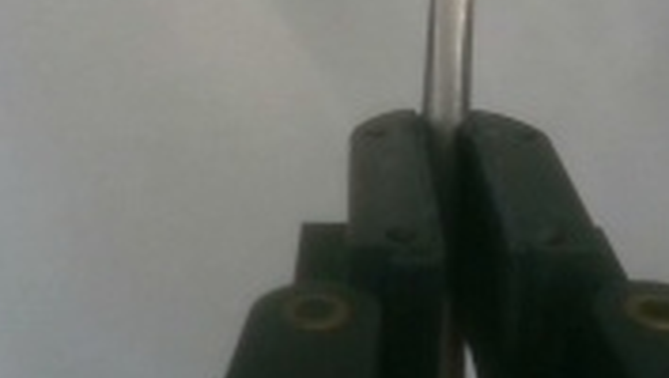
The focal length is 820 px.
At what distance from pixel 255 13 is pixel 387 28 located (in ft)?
0.09

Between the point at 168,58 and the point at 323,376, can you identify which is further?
the point at 168,58

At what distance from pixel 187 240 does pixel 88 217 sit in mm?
21

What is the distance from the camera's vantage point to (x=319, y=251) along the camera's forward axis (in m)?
0.09

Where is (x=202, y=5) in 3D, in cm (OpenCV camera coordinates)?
(-2.8, -3.9, 17.1)

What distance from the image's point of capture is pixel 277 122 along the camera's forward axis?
167 mm

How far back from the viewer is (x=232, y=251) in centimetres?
16.7

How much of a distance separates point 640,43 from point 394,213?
98mm

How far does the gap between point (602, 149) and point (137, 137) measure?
0.09m

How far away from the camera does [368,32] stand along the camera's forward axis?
0.544ft

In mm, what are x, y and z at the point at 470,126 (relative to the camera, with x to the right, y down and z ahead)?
(16, -7, 93)

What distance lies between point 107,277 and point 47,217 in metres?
0.02

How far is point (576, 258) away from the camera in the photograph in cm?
7.5

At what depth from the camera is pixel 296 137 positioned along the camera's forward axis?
0.17 m

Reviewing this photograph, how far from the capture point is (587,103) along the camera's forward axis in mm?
159

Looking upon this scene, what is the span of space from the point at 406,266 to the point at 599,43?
0.10m

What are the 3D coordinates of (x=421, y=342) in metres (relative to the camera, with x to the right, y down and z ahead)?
(0.008, 0.014, 0.075)

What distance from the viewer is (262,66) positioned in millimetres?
169

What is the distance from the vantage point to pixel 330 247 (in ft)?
0.29
